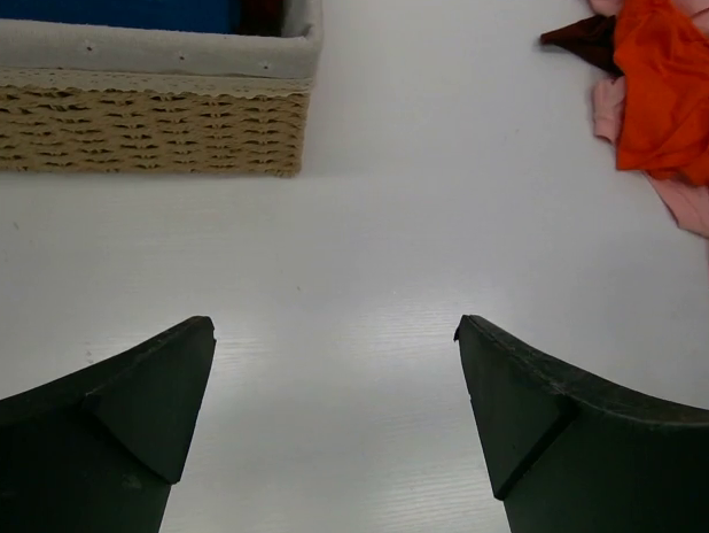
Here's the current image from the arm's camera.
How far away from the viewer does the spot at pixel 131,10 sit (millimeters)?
Depth: 287 millimeters.
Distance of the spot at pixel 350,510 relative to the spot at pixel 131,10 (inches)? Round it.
About 16 inches, straight-line.
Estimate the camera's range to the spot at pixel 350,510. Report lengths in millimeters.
Depth: 375 millimeters.
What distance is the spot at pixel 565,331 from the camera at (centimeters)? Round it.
Roughly 46 centimeters from the viewpoint.
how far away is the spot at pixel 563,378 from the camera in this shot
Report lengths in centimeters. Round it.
The camera is 9 centimeters from the spot at pixel 563,378.
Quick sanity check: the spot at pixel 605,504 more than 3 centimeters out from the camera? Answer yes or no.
Yes.
